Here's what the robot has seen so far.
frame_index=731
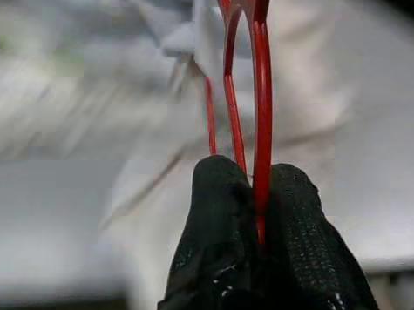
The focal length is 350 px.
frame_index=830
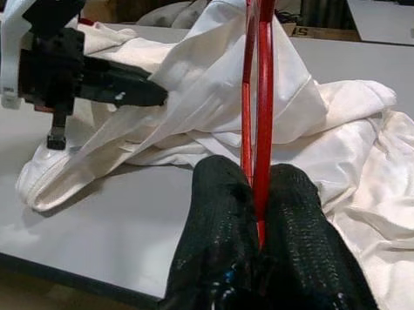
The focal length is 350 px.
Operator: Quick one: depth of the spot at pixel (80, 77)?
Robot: 25.4cm.
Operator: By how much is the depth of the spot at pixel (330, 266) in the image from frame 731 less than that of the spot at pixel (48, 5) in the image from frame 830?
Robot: 14.2cm.
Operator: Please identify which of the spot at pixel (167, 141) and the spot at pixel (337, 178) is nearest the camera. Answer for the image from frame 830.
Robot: The spot at pixel (337, 178).
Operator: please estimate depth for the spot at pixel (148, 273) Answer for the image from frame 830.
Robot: 24.3cm.
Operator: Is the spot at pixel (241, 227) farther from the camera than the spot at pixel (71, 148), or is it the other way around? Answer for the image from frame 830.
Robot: The spot at pixel (71, 148).
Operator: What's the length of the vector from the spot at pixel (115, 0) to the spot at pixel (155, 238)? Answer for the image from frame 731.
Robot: 19.9cm.
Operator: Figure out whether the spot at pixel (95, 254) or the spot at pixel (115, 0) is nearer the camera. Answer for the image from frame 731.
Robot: The spot at pixel (95, 254).
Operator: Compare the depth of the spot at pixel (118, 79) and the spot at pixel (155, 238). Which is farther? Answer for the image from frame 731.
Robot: The spot at pixel (118, 79).
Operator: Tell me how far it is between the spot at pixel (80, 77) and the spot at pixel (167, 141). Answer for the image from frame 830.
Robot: 10.7cm.
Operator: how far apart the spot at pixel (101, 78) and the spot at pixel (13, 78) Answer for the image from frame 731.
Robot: 8.4cm.
